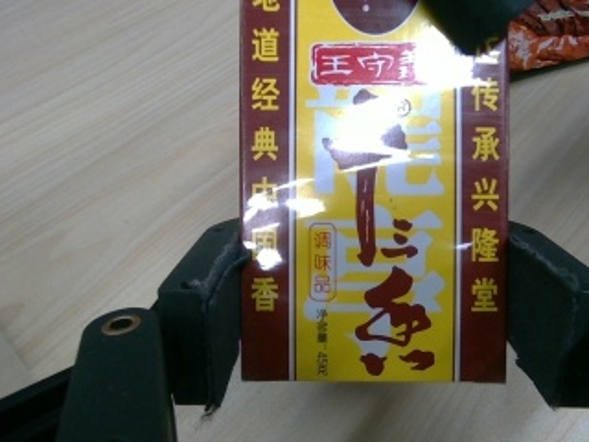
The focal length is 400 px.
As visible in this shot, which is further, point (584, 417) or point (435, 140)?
point (584, 417)

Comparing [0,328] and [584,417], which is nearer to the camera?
[584,417]

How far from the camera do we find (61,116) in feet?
0.83

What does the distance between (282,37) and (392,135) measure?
0.104 ft

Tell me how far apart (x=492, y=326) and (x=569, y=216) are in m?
0.11

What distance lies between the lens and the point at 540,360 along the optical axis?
6.8 cm

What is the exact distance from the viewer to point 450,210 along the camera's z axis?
0.08m

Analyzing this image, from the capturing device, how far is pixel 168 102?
24.5 cm

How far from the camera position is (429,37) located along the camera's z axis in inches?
3.16

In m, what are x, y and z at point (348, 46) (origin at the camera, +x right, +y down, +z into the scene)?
(0.012, -0.037, 0.084)

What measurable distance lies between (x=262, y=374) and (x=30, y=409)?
3.9 cm

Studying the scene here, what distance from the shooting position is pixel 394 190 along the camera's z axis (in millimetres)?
81

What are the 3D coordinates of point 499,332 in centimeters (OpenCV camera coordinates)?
(4.1, 2.2, 7.6)

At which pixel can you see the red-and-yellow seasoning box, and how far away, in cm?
[372, 194], 8.2 cm

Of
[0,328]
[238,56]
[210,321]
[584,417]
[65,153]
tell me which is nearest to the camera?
[210,321]

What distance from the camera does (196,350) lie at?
68 millimetres

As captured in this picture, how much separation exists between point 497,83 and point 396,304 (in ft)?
0.16

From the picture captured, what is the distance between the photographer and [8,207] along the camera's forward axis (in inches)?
8.44
